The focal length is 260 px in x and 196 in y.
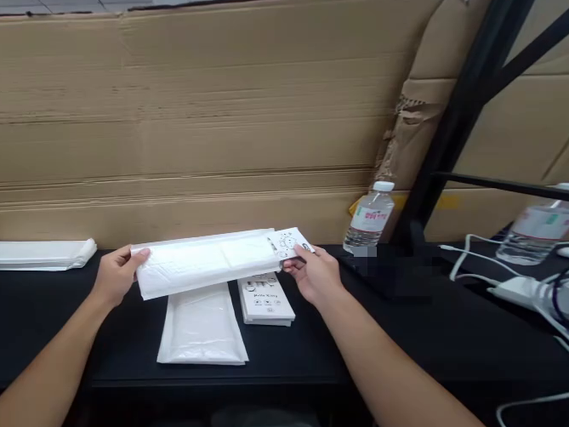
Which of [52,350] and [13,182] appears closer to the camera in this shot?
[52,350]

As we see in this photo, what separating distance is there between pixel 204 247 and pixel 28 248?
0.408m

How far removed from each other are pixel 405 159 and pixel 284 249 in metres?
0.391

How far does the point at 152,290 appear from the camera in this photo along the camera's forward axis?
12.85 inches

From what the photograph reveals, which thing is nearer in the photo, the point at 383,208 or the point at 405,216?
the point at 383,208

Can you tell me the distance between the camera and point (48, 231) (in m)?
0.474

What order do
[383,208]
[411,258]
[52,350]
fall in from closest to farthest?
[52,350] → [383,208] → [411,258]

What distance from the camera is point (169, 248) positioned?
36.6 cm

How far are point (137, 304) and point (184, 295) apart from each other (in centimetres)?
8.0

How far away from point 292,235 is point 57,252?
1.577ft

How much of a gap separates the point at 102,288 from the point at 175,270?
0.349 ft

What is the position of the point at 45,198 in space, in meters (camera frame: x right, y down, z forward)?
(-0.521, -0.048, 0.451)

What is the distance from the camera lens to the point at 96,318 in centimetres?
26.5

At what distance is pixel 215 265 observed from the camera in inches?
15.31

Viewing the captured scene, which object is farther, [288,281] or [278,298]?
[288,281]

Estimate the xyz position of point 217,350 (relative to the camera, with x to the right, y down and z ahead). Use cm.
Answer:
(-7.8, 22.3, 31.0)

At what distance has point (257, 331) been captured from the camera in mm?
380

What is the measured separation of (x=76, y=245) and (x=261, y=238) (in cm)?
40.6

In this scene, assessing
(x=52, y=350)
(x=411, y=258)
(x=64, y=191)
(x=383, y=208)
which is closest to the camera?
(x=52, y=350)

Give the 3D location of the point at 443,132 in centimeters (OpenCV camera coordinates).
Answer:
(28.7, -20.7, 66.9)

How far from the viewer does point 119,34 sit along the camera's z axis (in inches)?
15.73

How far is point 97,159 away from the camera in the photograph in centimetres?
46.8

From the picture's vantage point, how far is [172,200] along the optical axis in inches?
22.37
